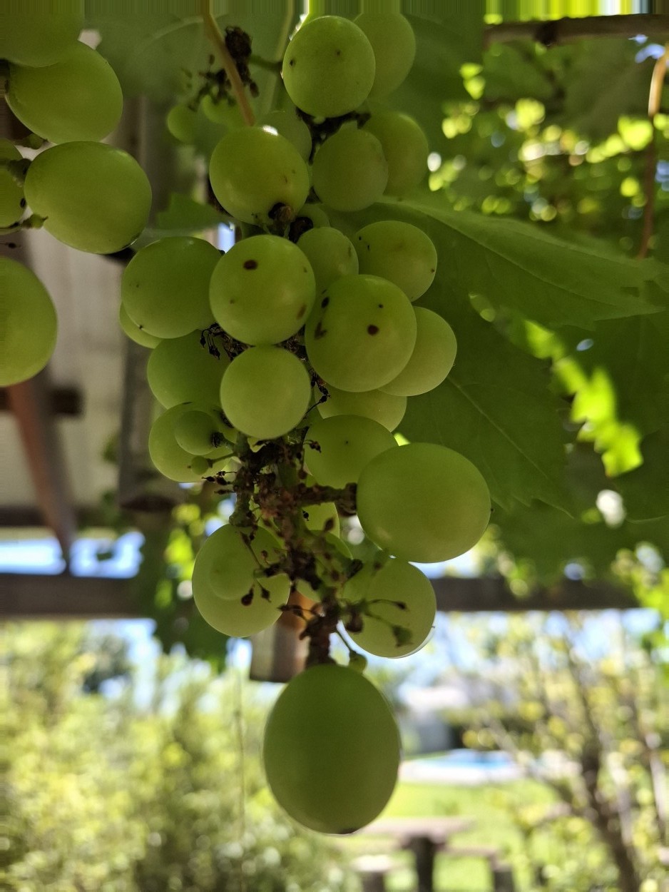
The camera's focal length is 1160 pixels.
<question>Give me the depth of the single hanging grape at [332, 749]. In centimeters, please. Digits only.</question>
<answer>16.3</answer>
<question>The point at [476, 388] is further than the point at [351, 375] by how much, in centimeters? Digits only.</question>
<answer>4.7</answer>
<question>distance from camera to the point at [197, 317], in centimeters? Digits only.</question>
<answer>19.9</answer>
